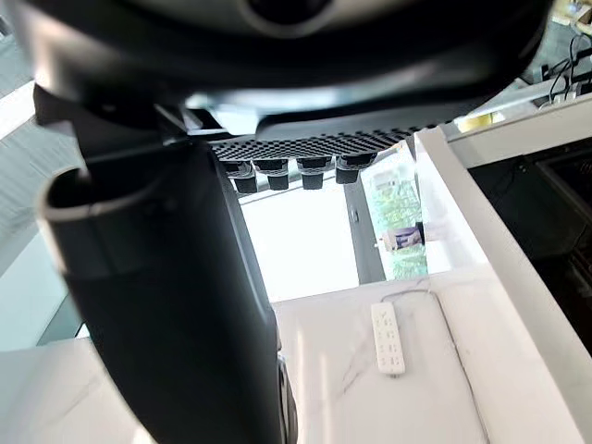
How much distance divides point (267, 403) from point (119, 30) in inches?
3.13

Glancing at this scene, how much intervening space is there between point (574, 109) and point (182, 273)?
2.452ft

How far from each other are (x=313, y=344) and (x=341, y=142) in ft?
3.13

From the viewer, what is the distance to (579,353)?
0.839 feet

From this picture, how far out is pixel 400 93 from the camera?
0.159ft

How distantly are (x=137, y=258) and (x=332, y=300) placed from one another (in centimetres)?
102.0

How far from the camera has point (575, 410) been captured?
0.23 metres

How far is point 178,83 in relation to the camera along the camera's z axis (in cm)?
4.6

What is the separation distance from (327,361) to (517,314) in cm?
68.2

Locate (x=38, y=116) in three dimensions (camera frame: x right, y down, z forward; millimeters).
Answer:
(-44, -19, 46)

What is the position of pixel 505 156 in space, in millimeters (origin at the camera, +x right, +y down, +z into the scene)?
(370, -128, 504)

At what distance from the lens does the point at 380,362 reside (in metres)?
0.81

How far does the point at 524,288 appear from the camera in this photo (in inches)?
12.26

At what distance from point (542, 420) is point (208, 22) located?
407mm

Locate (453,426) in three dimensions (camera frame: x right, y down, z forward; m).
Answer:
(0.367, 0.482, 0.669)

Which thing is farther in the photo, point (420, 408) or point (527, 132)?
point (420, 408)

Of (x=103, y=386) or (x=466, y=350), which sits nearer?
(x=466, y=350)

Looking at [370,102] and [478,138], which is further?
[478,138]

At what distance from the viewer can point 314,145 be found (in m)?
0.08

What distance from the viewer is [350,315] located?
95.3 cm

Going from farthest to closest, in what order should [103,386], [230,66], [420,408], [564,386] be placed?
[103,386]
[420,408]
[564,386]
[230,66]

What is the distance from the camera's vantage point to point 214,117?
5.6cm

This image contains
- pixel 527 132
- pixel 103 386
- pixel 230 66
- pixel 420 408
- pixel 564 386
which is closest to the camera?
pixel 230 66
